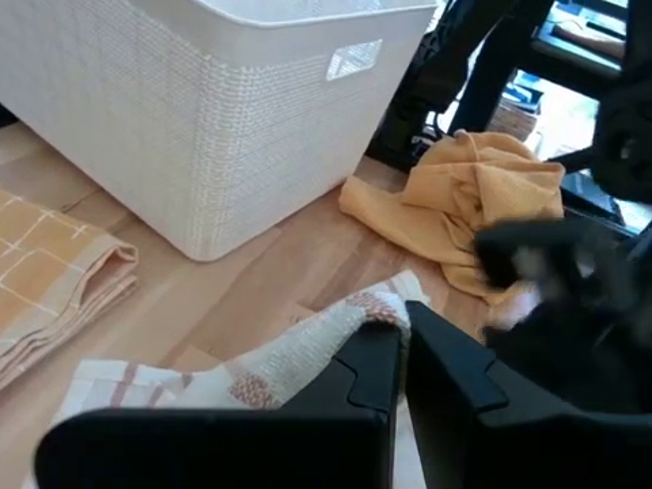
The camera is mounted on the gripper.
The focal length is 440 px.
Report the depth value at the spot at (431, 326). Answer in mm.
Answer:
~88mm
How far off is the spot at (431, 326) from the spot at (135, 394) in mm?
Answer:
~269mm
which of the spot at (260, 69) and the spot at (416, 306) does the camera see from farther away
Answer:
the spot at (260, 69)
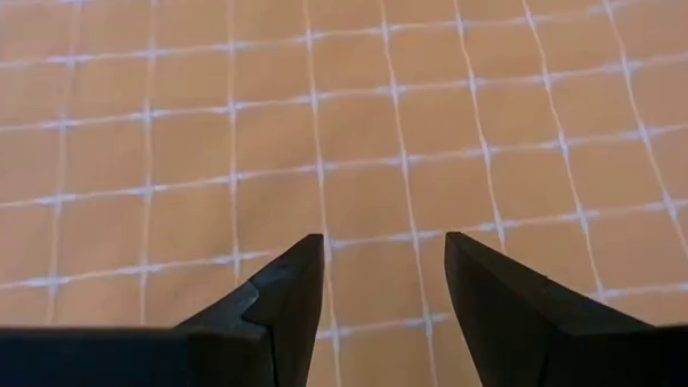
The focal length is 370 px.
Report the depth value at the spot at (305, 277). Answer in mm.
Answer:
~81mm
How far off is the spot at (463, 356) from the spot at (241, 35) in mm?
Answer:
~172mm
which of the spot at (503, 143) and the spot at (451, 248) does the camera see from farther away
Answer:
the spot at (503, 143)
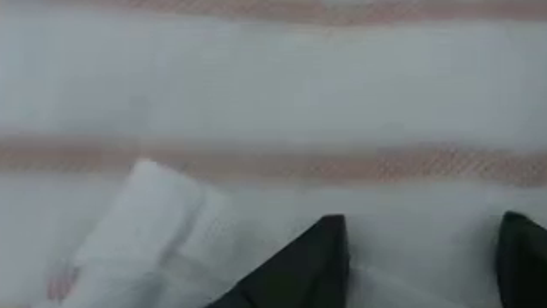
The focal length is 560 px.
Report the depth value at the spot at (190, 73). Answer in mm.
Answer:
~133mm
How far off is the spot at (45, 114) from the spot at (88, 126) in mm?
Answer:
~10mm
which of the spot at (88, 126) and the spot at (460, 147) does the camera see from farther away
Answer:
the spot at (88, 126)
